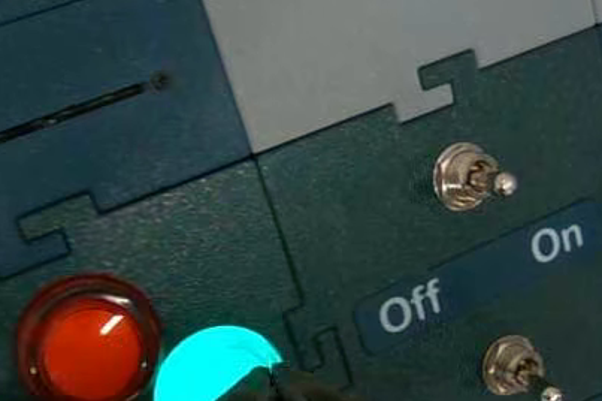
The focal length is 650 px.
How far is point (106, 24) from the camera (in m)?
0.13
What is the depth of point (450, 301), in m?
0.17
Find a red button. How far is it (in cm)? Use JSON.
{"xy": [87, 323], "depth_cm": 13.5}
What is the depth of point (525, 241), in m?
0.17
